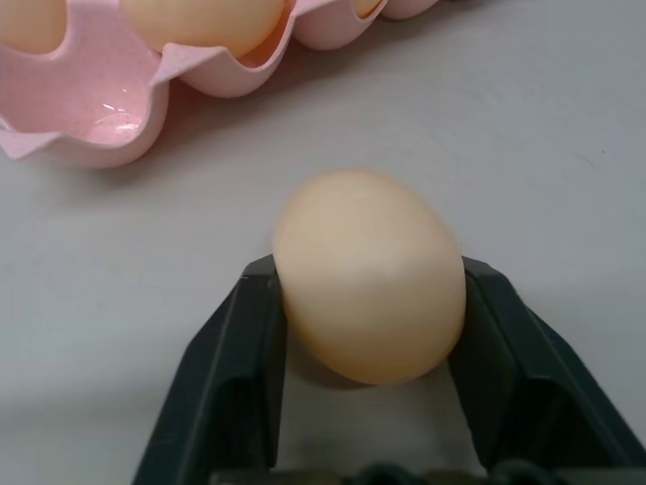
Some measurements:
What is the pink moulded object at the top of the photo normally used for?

Holding and protecting eggs

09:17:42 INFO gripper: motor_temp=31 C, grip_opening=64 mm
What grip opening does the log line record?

64 mm

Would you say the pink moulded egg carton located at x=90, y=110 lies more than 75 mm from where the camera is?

Yes

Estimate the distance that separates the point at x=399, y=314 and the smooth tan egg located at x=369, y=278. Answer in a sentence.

My estimate is 8 mm.

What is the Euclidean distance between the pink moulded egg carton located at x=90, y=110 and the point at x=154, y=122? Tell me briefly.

About 26 mm, straight-line.

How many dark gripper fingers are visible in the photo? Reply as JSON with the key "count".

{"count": 2}

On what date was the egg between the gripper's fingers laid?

The photo can't tell us when that egg was laid.

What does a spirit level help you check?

A spirit level helps you check whether a surface is perfectly horizontal or vertical.

